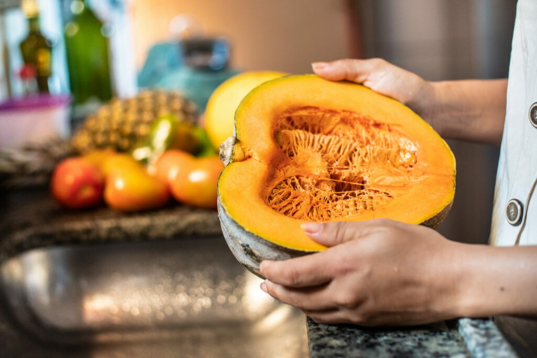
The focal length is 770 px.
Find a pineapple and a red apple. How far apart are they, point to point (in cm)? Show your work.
Pineapple: pixel (130, 120), depth ~ 116.9 cm
Red apple: pixel (76, 183), depth ~ 98.9 cm
Gap in the image plane ~ 10.2 cm
Depth gap = 116.9 - 98.9 = 18.0 cm
Straight-line distance = sqrt(gap in the image plane**2 + depth gap**2) = sqrt(10.2**2 + 18.0**2) = 20.7 cm
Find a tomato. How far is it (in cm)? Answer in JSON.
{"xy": [135, 191], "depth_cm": 96.5}
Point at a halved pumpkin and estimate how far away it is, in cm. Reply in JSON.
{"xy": [326, 166], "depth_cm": 69.6}
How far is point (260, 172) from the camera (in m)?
0.658
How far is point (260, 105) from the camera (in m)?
0.687
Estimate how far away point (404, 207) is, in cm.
63.9
